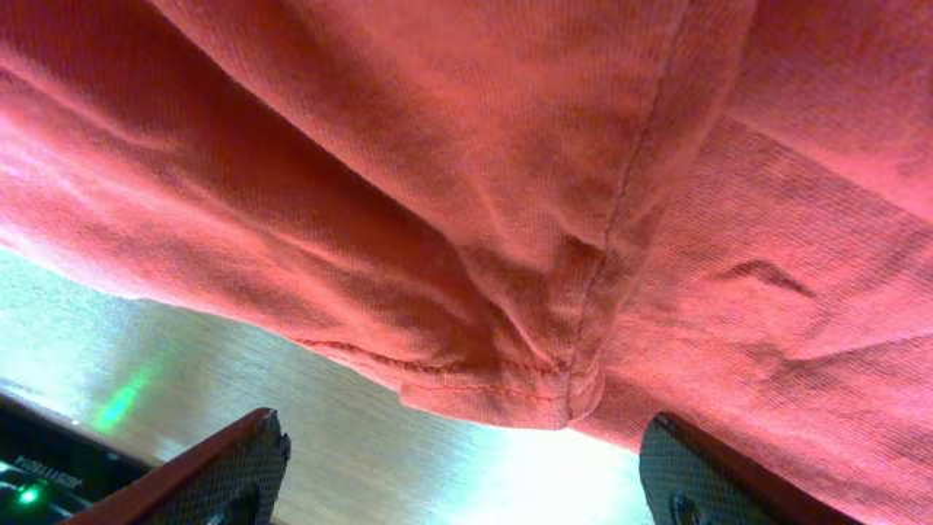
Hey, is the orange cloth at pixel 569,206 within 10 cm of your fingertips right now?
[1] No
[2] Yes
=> 2
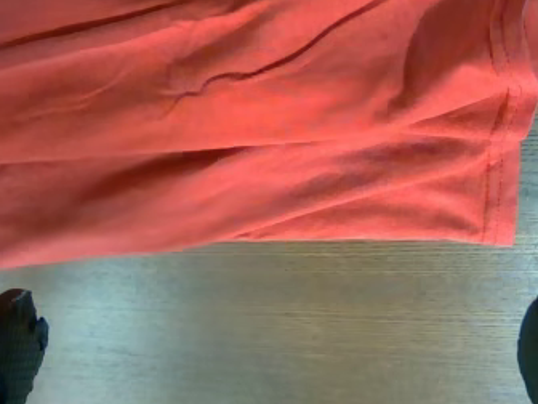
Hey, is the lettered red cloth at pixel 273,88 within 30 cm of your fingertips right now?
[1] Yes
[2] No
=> 1
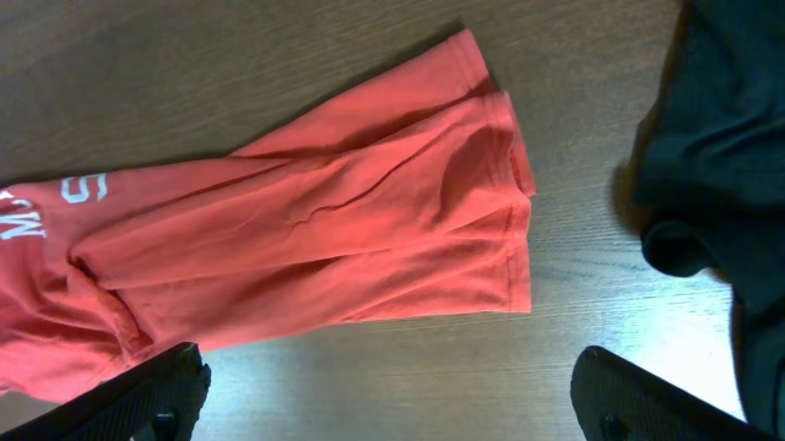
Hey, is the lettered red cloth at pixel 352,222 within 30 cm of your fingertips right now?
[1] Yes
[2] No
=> 1
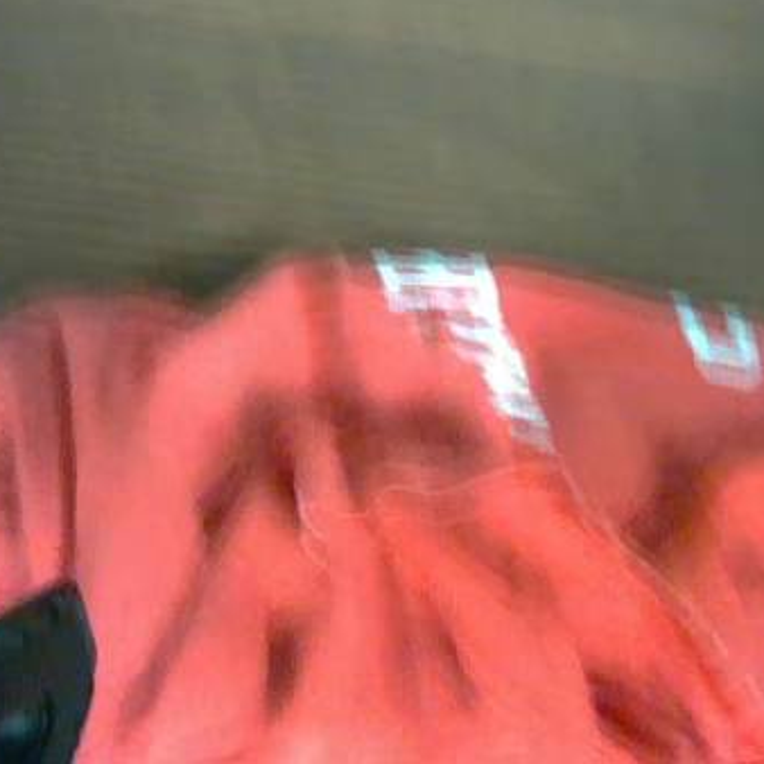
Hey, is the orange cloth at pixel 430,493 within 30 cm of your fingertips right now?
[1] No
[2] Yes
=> 2
